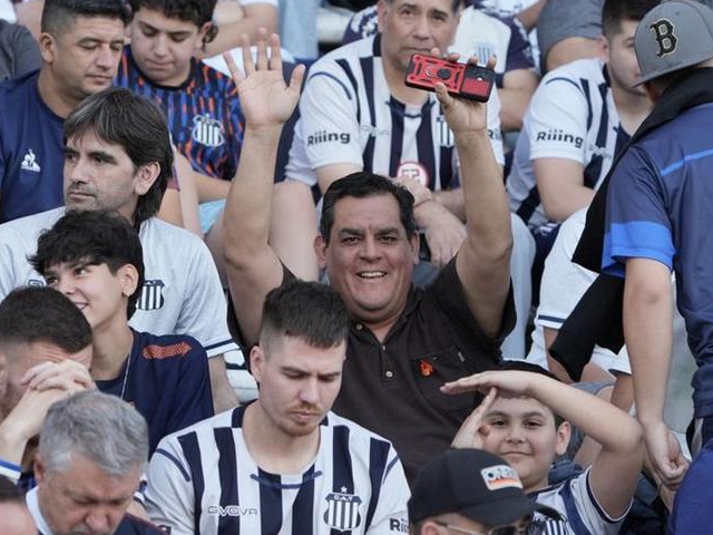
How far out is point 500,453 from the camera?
12.0 metres

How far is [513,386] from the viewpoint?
11.2m

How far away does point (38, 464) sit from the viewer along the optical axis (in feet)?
32.2

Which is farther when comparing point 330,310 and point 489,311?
point 489,311

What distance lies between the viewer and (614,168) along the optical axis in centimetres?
1233

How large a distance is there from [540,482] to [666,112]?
116 centimetres

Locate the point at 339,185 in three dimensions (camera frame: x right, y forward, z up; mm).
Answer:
(-57, 13639, 271)

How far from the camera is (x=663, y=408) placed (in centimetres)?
1221

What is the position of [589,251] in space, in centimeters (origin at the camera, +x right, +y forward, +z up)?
(70, 1243, 5)

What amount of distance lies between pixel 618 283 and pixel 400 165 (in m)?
3.52

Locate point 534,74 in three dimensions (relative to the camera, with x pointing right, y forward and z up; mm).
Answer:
(749, 17348, 815)

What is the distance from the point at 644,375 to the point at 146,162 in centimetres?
213

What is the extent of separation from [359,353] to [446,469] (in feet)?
11.8

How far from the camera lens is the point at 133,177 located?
13.0m

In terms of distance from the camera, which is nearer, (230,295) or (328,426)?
(328,426)

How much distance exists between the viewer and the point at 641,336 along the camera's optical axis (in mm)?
11736

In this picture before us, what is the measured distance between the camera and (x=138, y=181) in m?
13.1

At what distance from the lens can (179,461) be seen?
36.5 ft

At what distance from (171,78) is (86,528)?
5.96 meters

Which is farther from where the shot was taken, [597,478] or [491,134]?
[491,134]

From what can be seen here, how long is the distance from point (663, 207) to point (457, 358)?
4.69 feet
